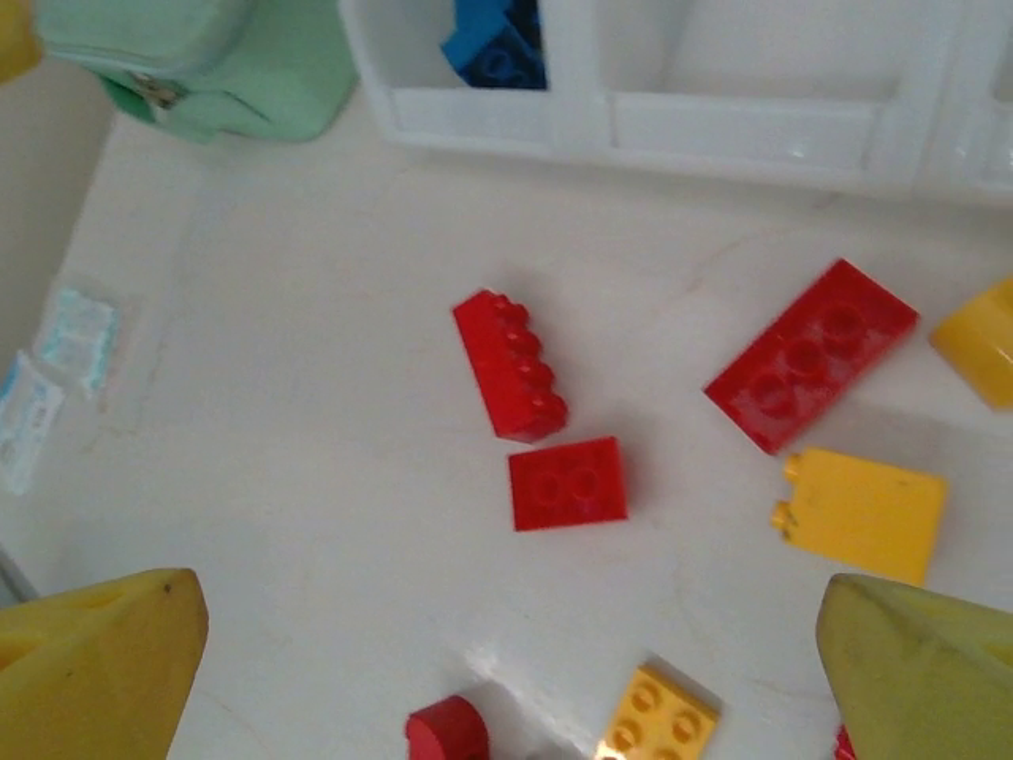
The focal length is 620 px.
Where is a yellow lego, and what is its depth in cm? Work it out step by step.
Position in the image: (863, 513)
Edges: (844, 561), (871, 462)
Span in the image = sqrt((871 - 844)^2 + (561 - 462)^2) = 103 px
Actual span ≈ 3.1 cm
Depth = focal length * actual span / span in the image = 620 * 3.1 / 103 = 18.7 cm
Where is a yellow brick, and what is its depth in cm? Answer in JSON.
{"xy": [972, 339], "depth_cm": 19.1}
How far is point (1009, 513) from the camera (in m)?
0.190
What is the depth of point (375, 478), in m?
0.321
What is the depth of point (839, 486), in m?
0.187
